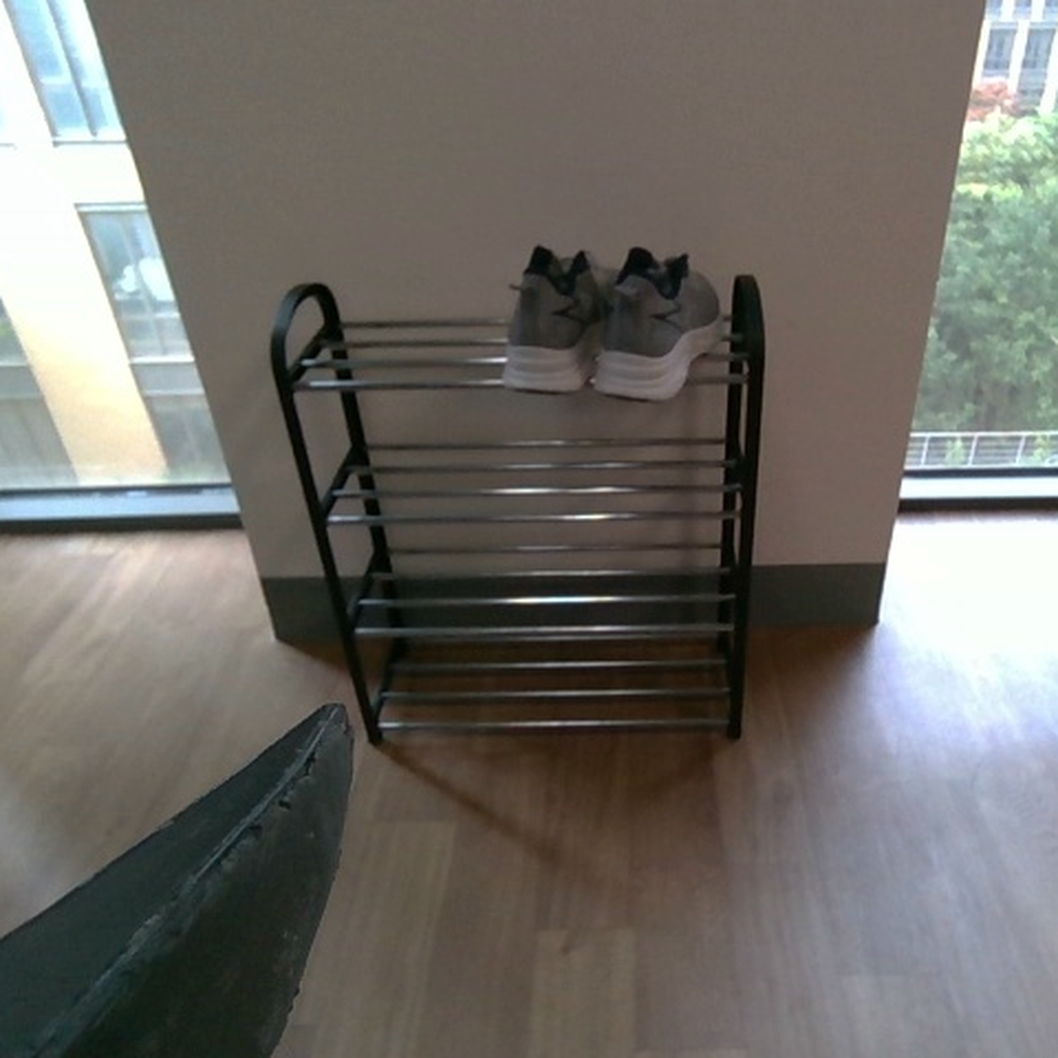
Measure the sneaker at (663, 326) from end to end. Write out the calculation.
True size ≈ 14.4 cm
Opposite edges: (648, 400), (679, 256)
Size in pixels = sqrt((679 - 648)^2 + (400 - 256)^2) = 147 px
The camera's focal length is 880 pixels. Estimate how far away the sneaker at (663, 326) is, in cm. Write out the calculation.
Distance = focal length * true size / size in pixels = 880 * 14.4 / 147 = 86.2 cm
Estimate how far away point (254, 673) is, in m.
1.23
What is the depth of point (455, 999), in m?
0.83
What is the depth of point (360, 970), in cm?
85.0
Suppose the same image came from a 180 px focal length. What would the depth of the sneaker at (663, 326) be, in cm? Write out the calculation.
Distance = focal length * true size / size in pixels = 180 * 14.4 / 147 = 17.6 cm
